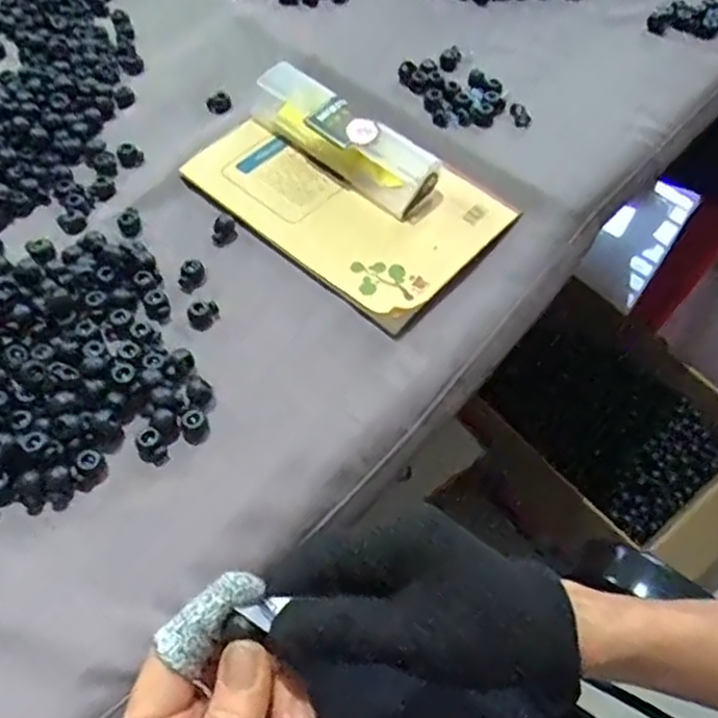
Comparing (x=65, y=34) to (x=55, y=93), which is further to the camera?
(x=65, y=34)

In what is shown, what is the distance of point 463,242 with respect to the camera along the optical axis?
47.7 centimetres

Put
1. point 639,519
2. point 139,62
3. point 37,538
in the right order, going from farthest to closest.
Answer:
point 639,519 > point 139,62 > point 37,538

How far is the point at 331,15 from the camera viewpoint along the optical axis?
62.2cm

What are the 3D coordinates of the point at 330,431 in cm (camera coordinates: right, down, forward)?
(-1.6, 4.2, 40.1)

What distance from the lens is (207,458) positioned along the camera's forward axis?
0.393 meters

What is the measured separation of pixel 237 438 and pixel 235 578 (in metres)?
0.145

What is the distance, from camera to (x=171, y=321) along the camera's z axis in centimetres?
44.4

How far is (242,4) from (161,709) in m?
0.590

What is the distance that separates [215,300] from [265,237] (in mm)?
61

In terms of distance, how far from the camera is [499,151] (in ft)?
1.751

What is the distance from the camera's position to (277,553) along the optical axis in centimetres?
37.2

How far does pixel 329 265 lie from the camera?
0.471 meters

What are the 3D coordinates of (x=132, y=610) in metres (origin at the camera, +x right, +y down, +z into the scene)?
(-0.112, 0.125, 0.347)

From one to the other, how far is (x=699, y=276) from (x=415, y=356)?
785mm

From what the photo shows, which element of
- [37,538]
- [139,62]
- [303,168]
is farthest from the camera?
[139,62]

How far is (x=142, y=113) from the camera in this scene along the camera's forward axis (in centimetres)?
56.1

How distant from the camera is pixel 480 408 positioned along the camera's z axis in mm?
830

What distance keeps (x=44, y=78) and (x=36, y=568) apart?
38.8cm

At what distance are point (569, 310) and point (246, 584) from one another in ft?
2.248

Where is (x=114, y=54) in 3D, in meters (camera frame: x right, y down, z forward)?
(-0.209, -0.260, 0.596)

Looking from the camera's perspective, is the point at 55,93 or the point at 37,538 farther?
the point at 55,93

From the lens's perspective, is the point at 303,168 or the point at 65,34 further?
the point at 65,34
